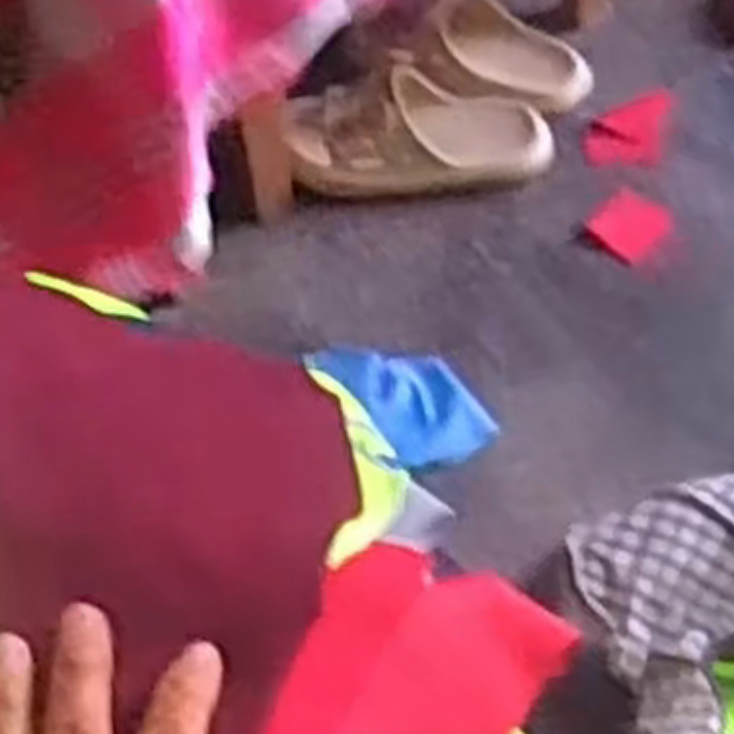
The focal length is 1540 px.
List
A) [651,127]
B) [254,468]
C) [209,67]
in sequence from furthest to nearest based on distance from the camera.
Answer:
1. [651,127]
2. [209,67]
3. [254,468]

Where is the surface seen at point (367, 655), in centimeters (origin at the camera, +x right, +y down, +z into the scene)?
(0.0, 9.4, 49.8)

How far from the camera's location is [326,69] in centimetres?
125.8

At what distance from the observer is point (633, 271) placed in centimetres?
122.4

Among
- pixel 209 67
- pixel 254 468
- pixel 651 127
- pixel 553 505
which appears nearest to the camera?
pixel 254 468

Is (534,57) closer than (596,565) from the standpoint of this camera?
No

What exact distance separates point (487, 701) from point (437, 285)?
71.3cm

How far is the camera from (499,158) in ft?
4.141

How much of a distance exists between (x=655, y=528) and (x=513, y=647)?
1.600 ft

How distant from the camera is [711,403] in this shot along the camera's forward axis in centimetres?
115.4

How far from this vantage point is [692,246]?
1.238 meters

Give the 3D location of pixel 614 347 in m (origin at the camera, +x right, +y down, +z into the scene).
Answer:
(0.190, -0.015, 1.183)

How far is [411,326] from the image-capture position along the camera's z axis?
118.4cm

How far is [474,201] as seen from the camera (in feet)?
4.147

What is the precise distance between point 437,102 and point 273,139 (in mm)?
141

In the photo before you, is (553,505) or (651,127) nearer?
(553,505)

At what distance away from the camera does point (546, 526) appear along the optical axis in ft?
3.565

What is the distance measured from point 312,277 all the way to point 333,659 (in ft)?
2.445

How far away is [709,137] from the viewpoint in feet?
4.260

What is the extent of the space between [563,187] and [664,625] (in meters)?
0.418

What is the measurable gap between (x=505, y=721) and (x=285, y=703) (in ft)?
0.281

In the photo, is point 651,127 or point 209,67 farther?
point 651,127

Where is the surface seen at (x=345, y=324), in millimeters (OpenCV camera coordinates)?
(-16, -33, 1184)
